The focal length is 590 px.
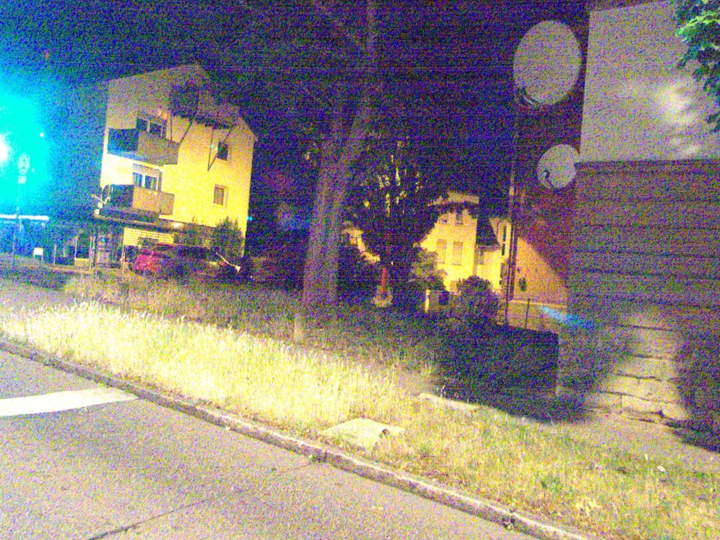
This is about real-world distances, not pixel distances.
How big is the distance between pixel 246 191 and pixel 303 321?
29430mm

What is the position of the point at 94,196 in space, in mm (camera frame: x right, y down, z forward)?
(-12941, -3466, 28568)

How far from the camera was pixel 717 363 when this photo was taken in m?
6.40

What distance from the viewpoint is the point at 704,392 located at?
6483 millimetres

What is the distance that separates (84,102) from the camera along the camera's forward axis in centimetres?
3026

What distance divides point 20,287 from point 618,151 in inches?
488

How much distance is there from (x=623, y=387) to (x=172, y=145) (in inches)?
1138

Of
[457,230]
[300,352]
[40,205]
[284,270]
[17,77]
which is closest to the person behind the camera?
[300,352]

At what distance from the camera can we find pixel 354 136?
11.5 m

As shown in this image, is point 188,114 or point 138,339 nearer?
point 138,339

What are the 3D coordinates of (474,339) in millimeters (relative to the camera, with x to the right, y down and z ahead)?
(2558, 1481, 13056)

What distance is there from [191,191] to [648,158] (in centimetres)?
3041

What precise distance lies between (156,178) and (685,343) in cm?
3026

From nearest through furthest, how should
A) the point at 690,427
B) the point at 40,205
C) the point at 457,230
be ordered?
the point at 690,427 → the point at 40,205 → the point at 457,230

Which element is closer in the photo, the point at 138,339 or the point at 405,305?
the point at 138,339

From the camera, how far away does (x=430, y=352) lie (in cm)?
997

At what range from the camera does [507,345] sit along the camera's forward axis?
40.9 ft

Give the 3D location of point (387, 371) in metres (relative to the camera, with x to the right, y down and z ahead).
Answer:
(0.38, 1.38, 8.30)

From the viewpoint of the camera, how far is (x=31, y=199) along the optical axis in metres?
32.3

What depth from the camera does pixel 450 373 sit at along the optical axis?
8682 millimetres

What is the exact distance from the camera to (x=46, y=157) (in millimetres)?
31776

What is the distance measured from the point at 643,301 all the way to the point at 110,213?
30953 mm

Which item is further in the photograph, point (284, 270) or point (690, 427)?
point (284, 270)
